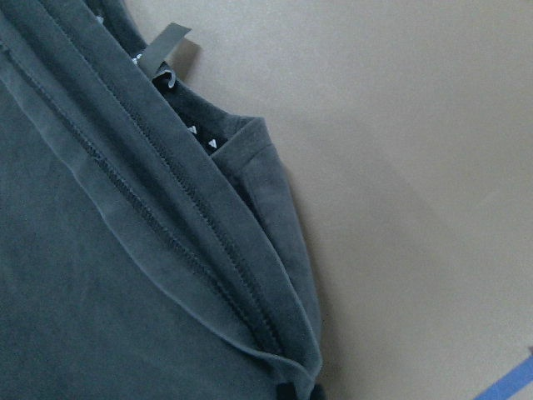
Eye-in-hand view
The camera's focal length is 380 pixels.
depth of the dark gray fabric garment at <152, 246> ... 200 mm
